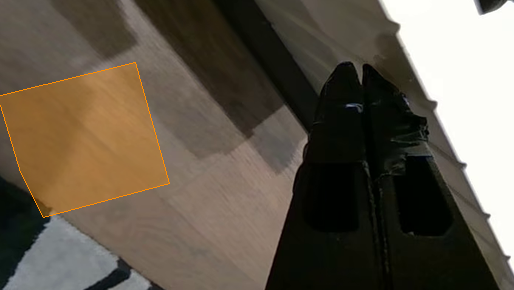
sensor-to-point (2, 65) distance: 46.8 centimetres
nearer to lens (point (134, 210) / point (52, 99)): Point (52, 99)
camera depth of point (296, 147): 60.4 centimetres
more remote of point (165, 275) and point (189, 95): Point (165, 275)
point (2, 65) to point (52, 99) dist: 5.2 centimetres
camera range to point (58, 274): 58.0 centimetres
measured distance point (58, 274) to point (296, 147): 30.7 centimetres
